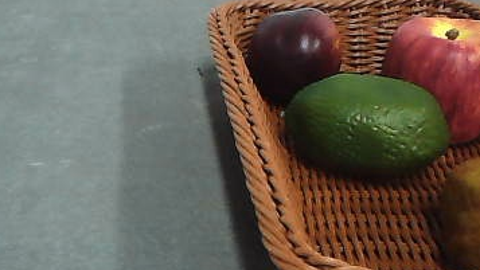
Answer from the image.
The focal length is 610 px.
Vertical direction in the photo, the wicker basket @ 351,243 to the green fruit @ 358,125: up.
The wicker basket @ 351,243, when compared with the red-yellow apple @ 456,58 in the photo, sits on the left.
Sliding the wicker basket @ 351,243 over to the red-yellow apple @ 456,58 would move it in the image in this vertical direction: up.
